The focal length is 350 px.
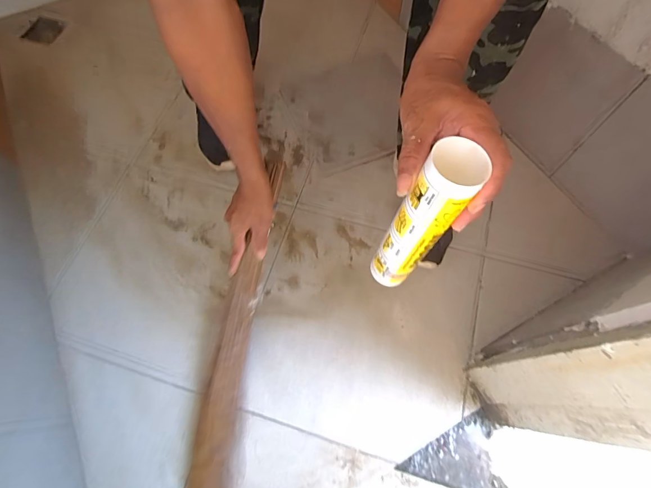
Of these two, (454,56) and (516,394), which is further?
(516,394)

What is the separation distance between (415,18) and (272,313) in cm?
59.3

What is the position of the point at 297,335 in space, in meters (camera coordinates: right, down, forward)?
(-0.054, 0.179, 0.682)

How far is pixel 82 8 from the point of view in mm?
1178

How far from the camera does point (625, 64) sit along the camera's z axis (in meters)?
0.580

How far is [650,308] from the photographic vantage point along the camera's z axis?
0.310 meters

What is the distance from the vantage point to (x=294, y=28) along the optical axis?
1.179m

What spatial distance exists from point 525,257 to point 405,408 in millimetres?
409

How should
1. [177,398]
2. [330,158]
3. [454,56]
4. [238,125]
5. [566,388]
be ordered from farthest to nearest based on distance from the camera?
1. [330,158]
2. [177,398]
3. [238,125]
4. [566,388]
5. [454,56]

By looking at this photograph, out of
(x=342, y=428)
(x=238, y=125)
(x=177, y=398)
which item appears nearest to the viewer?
(x=238, y=125)

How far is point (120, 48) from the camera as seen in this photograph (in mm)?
1037

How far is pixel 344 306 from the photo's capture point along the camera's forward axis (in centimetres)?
70.5

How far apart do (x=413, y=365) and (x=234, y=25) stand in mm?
604

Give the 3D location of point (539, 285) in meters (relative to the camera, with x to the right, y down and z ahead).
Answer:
(0.437, 0.085, 0.710)

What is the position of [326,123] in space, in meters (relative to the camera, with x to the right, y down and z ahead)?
(0.002, -0.312, 0.905)

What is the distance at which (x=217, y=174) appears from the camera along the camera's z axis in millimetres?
832

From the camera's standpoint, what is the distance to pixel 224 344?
23.85 inches

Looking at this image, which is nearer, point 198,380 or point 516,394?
point 516,394

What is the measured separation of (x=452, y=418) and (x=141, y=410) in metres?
0.580

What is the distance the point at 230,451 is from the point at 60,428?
0.298 meters

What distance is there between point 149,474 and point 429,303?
0.590m

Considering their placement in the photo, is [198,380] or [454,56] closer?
[454,56]

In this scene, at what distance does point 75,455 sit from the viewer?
60.0cm
